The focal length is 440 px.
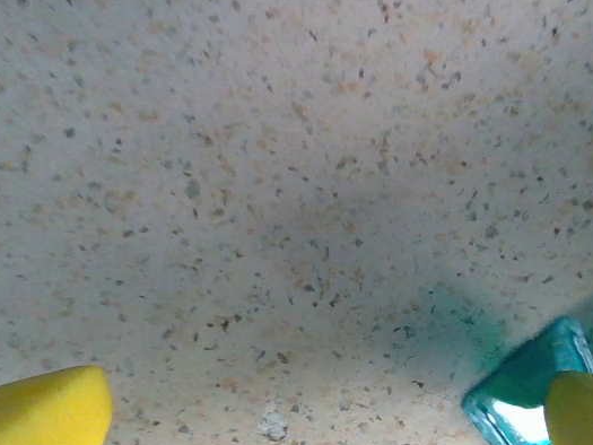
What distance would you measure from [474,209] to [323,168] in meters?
0.045

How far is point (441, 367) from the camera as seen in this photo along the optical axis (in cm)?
12.2

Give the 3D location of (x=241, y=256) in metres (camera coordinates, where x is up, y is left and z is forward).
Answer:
(-0.010, 0.016, 0.126)

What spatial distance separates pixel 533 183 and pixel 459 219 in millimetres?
24

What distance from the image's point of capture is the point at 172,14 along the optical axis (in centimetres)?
12.9

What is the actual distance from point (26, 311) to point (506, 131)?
147 millimetres

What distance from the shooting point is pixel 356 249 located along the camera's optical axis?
0.408 ft

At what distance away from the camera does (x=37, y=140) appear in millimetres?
130

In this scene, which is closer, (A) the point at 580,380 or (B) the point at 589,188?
(A) the point at 580,380

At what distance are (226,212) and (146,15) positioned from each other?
6.1 cm

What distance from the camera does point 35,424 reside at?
72mm

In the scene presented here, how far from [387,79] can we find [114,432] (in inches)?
5.04

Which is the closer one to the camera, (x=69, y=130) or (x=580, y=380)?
(x=580, y=380)

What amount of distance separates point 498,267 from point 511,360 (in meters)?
0.027

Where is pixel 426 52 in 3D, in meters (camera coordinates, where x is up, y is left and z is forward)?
(0.048, -0.037, 0.124)

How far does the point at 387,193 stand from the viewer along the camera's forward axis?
124 mm

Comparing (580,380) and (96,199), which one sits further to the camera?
(96,199)

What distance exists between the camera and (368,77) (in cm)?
12.5

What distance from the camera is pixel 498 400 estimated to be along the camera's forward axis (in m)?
0.120

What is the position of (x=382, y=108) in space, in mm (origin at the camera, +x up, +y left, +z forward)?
(32, -25, 125)

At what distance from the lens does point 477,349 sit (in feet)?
0.399
